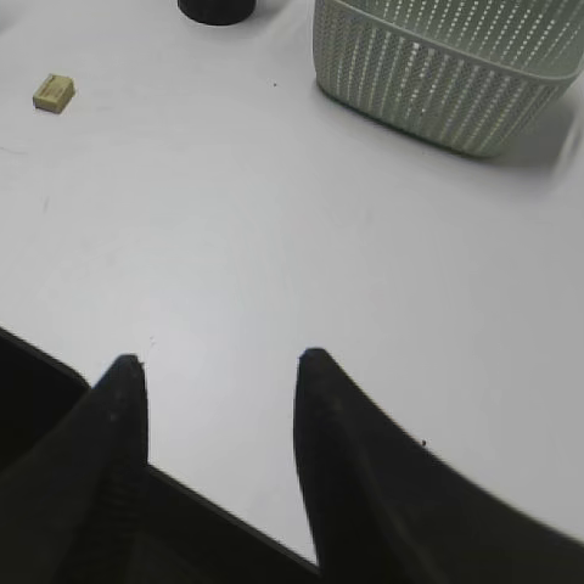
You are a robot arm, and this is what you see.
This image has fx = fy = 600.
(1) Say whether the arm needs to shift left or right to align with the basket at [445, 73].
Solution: right
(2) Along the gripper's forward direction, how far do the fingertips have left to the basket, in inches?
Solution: 13.6
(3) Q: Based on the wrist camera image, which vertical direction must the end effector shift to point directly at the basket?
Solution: up
